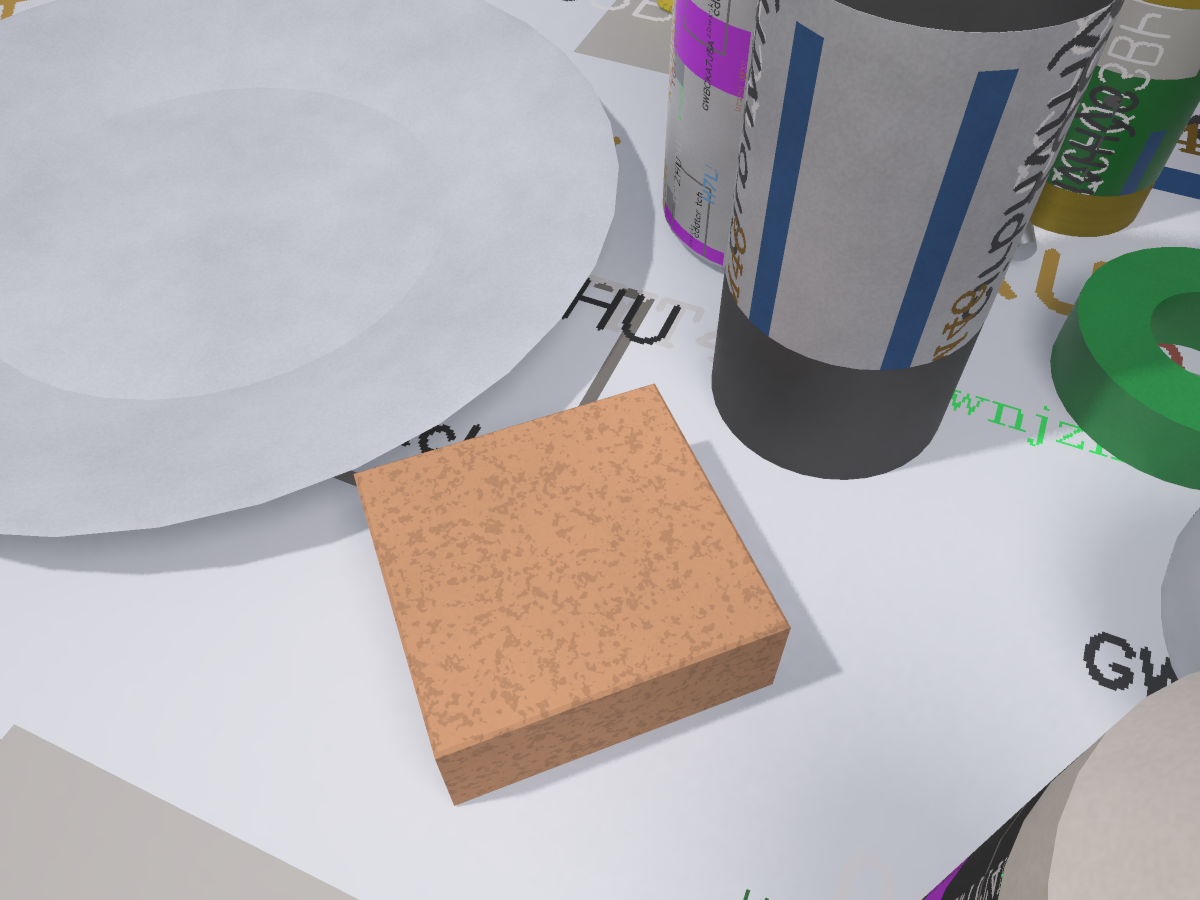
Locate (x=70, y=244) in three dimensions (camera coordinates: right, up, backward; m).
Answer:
(-0.156, 0.060, -0.285)

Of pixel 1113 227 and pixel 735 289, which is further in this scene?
pixel 1113 227

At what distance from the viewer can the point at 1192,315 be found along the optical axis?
253 mm

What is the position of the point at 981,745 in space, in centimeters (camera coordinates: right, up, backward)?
(7.7, -6.0, -19.6)

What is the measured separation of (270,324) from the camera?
0.866 ft

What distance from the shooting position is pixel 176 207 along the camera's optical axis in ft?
0.97

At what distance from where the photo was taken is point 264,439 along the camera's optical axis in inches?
8.97

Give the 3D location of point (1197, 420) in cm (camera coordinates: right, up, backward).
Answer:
(13.7, 0.7, -22.2)

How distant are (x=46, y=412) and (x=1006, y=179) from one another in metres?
0.23

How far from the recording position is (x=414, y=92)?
32.4 centimetres

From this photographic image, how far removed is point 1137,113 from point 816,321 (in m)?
0.13

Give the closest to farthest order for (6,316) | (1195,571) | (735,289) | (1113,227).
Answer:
1. (1195,571)
2. (735,289)
3. (6,316)
4. (1113,227)

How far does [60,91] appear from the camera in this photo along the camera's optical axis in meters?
0.32

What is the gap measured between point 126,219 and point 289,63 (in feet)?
0.28

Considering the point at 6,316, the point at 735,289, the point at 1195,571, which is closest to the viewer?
the point at 1195,571

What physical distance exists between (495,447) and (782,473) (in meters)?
0.07

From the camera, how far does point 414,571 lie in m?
0.19

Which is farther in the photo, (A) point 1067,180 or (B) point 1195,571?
(A) point 1067,180

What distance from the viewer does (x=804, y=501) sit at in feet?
0.76

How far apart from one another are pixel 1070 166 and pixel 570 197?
14.1 cm

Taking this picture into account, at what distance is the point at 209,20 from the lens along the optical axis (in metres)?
0.34

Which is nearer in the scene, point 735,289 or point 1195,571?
point 1195,571

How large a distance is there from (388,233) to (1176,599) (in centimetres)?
22.0
